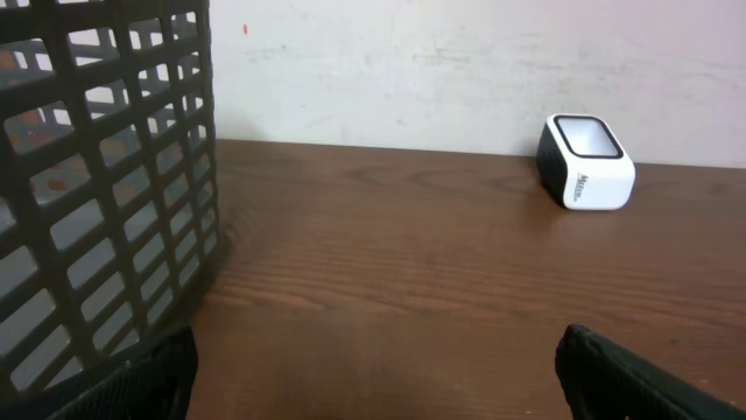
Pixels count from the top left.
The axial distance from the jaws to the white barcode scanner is 34.7 cm.
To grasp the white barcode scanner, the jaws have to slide right.
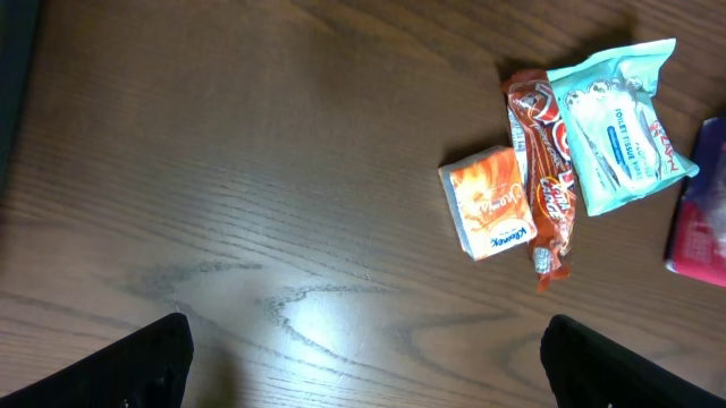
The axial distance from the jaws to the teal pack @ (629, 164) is 17.3 cm.
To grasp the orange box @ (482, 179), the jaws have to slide right.
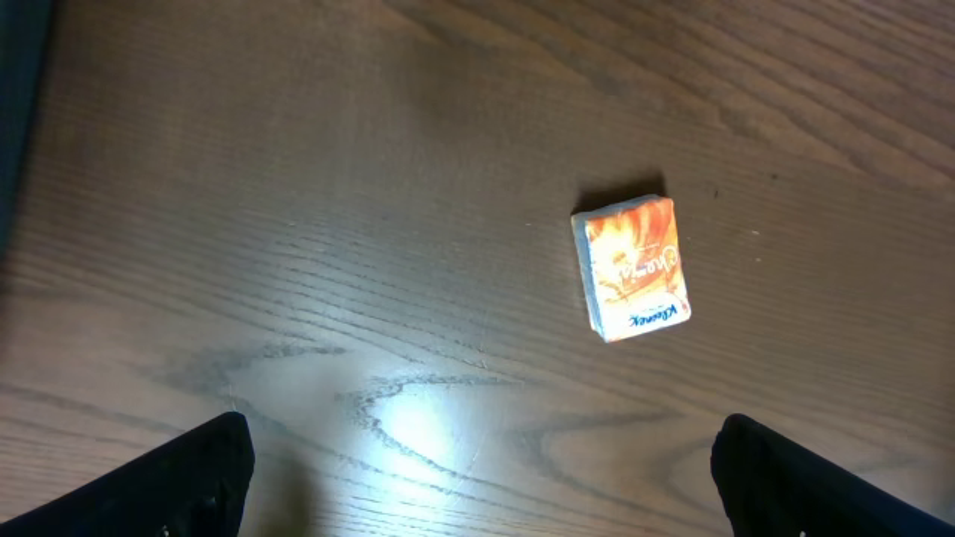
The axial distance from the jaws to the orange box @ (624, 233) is 17.3 cm.
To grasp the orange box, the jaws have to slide right.
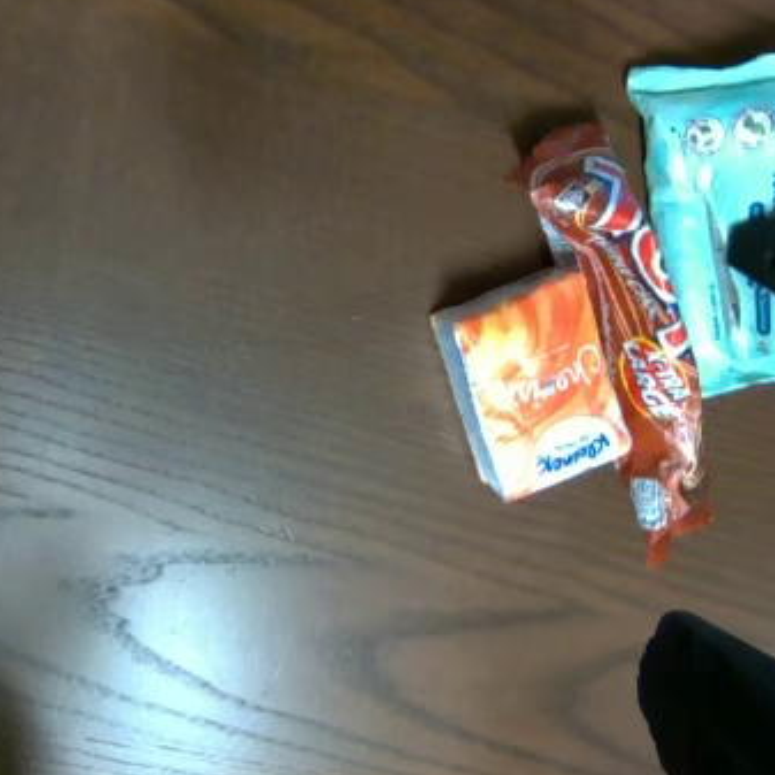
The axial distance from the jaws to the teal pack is 20.1 cm.
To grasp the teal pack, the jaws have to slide right.
